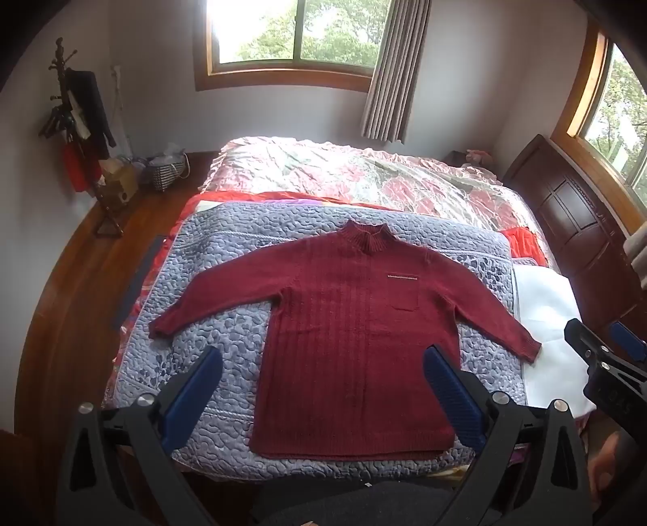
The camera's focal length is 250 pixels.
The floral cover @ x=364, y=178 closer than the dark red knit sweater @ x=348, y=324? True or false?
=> false
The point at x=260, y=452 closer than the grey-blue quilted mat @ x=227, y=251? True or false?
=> true
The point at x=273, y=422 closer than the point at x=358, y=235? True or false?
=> true
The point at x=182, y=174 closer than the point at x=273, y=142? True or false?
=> false
